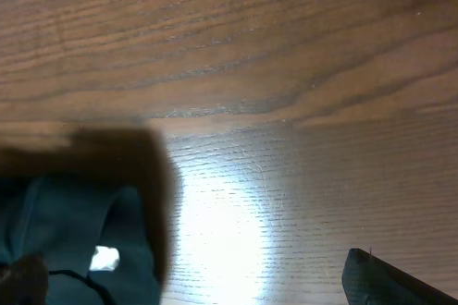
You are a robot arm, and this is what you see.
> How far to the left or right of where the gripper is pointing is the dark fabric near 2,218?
14.9cm to the left.
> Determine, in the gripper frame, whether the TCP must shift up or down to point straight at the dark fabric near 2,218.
Down.
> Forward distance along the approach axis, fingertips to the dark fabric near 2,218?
12.0cm.
